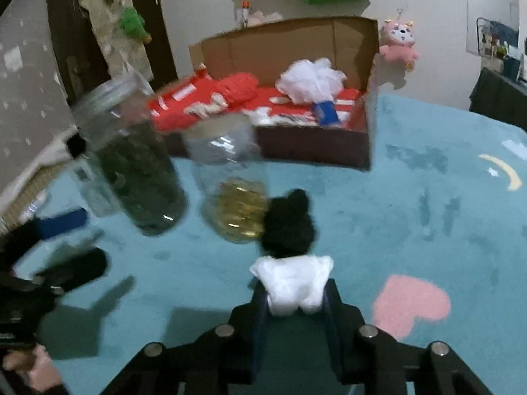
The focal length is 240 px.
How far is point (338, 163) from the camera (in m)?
0.209
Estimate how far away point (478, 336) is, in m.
0.095
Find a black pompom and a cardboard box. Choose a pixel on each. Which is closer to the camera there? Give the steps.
Black pompom: at (289, 235), depth: about 12.4 cm
Cardboard box: at (265, 51), depth: about 35.9 cm
Compare the depths: 12.4 < 35.9
Closer to the camera: black pompom
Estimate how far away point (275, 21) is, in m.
0.309
